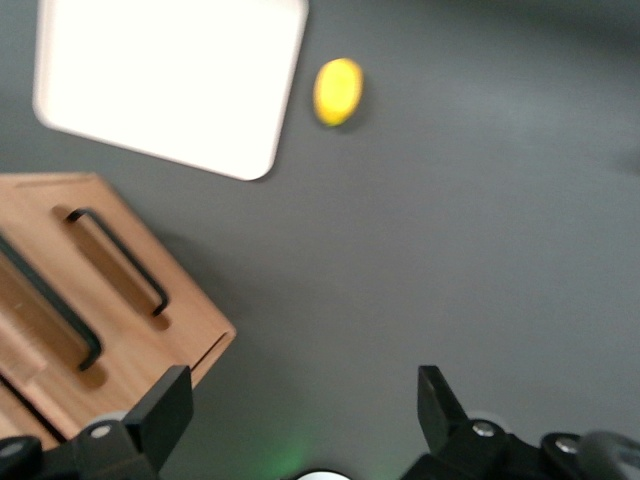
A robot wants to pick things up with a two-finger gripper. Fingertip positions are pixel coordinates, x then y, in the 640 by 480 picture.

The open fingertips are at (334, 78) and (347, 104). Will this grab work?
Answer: No

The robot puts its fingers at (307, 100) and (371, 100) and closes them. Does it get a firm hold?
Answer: Yes

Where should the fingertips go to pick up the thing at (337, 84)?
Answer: [[313, 94], [366, 94]]

